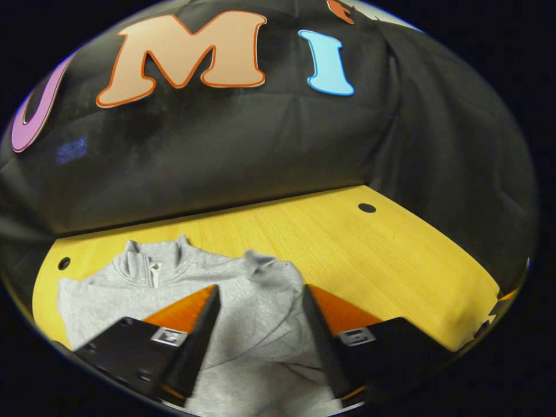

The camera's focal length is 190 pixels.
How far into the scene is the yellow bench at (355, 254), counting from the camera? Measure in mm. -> The camera is separated from the yellow bench at (355, 254) by 336 mm.
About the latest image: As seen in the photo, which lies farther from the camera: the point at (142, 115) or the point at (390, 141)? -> When the point at (142, 115) and the point at (390, 141) are compared by camera distance, the farther is the point at (390, 141).
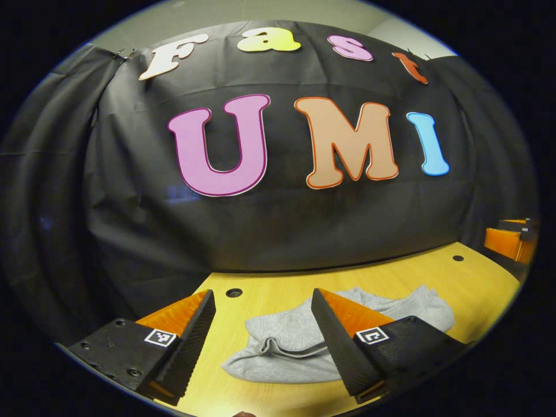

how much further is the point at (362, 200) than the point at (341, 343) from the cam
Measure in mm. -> Compared with the point at (341, 343), the point at (362, 200) is farther from the lens by 443 mm.
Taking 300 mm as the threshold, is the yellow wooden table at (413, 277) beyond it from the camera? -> Yes
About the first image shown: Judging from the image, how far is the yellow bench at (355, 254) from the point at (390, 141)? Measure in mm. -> distance from the yellow bench at (355, 254) to the point at (390, 141) is roughly 520 mm
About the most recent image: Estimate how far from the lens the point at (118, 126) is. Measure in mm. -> Looking through the camera, the point at (118, 126) is about 399 mm away.
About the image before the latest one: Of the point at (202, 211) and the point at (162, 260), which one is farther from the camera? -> Of the point at (162, 260) and the point at (202, 211), the more remote from the camera is the point at (202, 211).
